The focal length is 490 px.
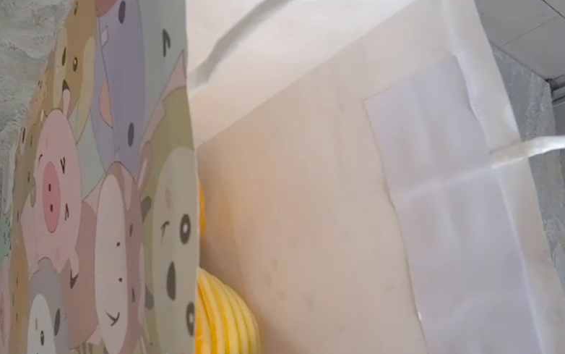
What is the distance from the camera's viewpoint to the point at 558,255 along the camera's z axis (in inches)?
31.94

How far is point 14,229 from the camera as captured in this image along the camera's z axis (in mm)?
254

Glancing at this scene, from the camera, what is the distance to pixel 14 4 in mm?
342

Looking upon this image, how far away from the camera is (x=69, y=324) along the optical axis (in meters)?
0.149

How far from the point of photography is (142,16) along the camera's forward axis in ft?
0.376

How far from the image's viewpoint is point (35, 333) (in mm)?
185

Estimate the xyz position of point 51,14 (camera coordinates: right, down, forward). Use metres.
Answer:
(-0.185, -0.121, 0.360)

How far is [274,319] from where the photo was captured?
0.883 feet

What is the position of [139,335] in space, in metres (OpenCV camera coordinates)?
(-0.031, 0.032, 0.100)

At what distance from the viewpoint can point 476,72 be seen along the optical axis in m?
0.190

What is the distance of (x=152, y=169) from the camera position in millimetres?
104

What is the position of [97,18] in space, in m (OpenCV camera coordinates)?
(-0.056, -0.045, 0.139)
